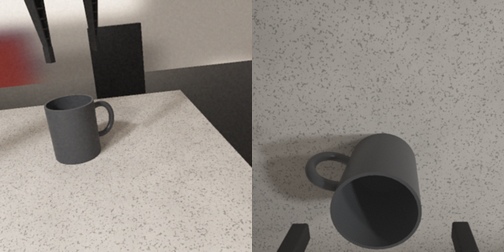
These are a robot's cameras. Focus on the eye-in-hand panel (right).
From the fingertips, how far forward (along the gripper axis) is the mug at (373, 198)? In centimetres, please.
15.1 cm in the pointing direction.
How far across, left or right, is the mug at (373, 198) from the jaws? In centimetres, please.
It's 2.0 cm left.
